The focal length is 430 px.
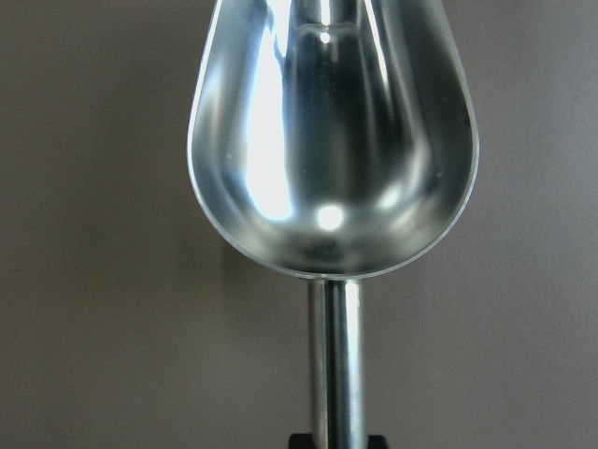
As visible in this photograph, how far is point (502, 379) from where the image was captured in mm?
192

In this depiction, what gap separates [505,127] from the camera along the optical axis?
194mm

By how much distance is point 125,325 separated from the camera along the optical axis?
0.649 ft

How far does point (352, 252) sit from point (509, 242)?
10.1 cm

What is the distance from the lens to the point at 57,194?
7.89 inches

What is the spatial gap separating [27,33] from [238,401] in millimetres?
198

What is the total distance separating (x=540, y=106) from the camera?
19.4 centimetres

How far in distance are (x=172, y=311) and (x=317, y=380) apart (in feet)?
0.35

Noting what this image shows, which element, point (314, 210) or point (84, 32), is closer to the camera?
point (314, 210)

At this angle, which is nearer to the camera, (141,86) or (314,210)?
(314,210)

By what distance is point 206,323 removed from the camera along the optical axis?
0.20m

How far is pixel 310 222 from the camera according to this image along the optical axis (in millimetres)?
135

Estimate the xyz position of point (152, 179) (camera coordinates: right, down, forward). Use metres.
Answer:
(-0.068, -0.020, 0.199)

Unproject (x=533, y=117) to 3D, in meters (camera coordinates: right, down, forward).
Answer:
(0.105, -0.048, 0.194)

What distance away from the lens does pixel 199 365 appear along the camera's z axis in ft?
0.64

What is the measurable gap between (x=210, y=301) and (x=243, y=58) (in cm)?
10.7

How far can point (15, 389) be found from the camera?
199 millimetres

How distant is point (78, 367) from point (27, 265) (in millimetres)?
53

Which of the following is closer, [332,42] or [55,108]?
[332,42]

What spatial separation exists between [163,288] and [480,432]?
0.513 feet

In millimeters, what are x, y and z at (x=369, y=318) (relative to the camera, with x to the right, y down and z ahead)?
(31, 43, 194)
